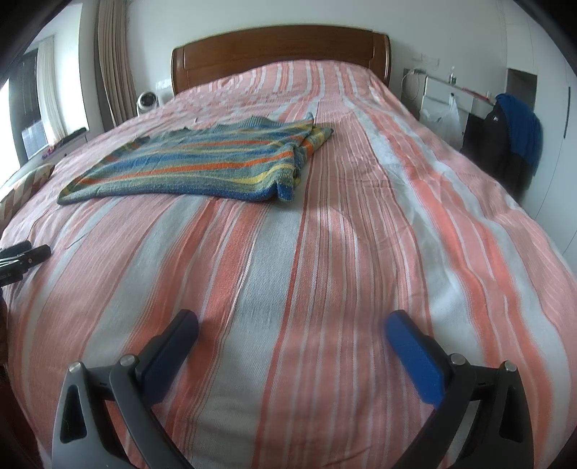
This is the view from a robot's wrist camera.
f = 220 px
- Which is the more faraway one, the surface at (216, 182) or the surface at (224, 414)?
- the surface at (216, 182)
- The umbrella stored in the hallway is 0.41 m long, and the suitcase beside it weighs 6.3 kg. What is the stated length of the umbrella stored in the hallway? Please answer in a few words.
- 0.41 m
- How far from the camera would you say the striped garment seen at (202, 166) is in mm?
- 221 millimetres
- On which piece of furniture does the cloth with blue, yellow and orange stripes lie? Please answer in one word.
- Bed
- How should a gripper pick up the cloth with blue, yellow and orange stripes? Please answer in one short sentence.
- Pinch a folded edge gently and lift it slowly.
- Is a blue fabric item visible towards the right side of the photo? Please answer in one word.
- Yes
